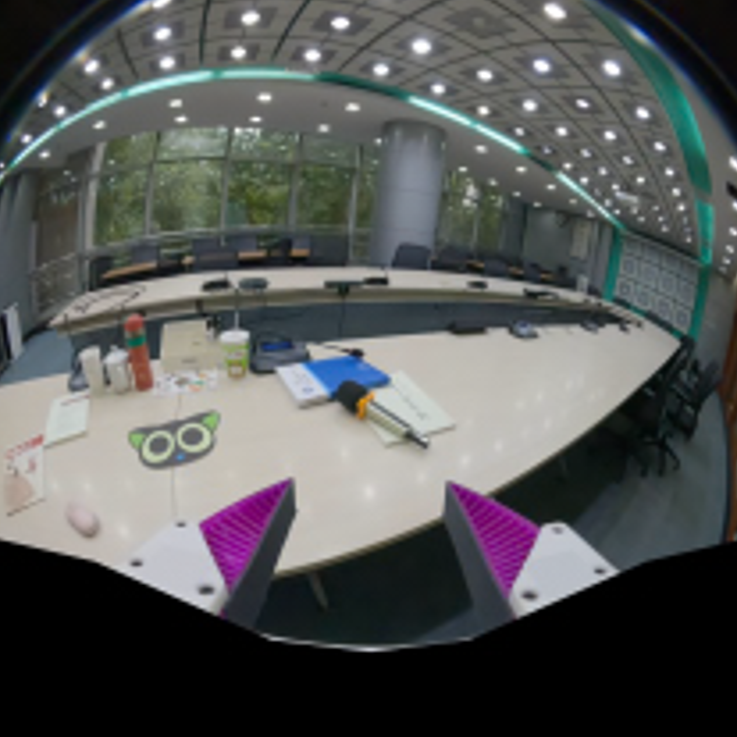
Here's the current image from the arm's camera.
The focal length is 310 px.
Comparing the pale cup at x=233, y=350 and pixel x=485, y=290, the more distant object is pixel x=485, y=290.
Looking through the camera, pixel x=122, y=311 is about 1.492 m away.
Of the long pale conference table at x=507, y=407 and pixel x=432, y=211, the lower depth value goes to the long pale conference table at x=507, y=407.
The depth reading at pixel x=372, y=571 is 1.106 m.
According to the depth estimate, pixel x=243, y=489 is 0.525 m from the camera.
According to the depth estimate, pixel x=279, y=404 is 0.796 m from the camera.
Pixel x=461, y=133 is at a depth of 3.776 m.
